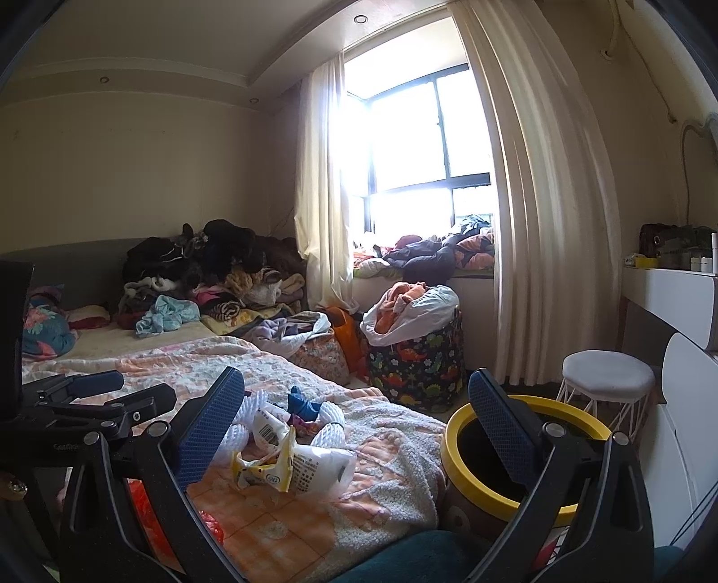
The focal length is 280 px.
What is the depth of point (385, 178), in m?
2.68
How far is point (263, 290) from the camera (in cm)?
184.8
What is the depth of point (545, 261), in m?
1.07
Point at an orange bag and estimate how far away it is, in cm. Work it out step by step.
Pixel: (342, 322)
Opposite edges: (335, 306), (358, 365)
Size in the image = √((358 − 335)² + (365 − 306)²) = 63 px
Actual size ≈ 43.1 cm
Distance from the camera = focal length × actual size ÷ size in the image = 280 × 43.1 ÷ 63 = 191.6 cm
